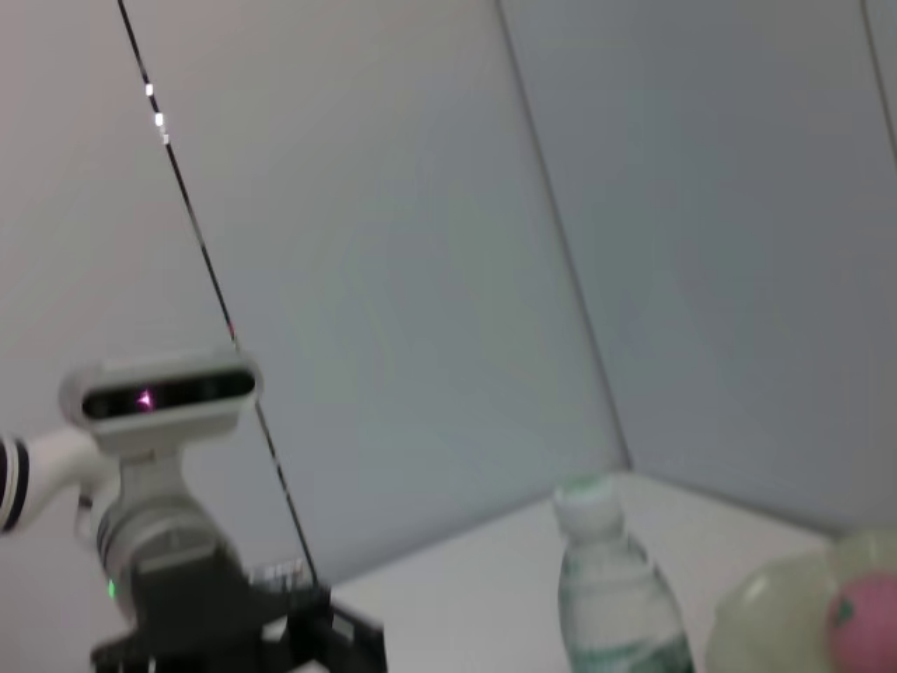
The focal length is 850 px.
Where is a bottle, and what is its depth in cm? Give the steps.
Pixel: (610, 590)
Edge pixels: (558, 598), (660, 572)
Size in the image = sqrt((660 - 558)^2 + (598 - 572)^2) = 105 px
Actual size: about 5.1 cm
Distance = focal length * actual size / size in the image = 850 * 5.1 / 105 = 41.3 cm
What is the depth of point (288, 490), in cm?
85.6
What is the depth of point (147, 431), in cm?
40.7
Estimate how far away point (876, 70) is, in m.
0.499
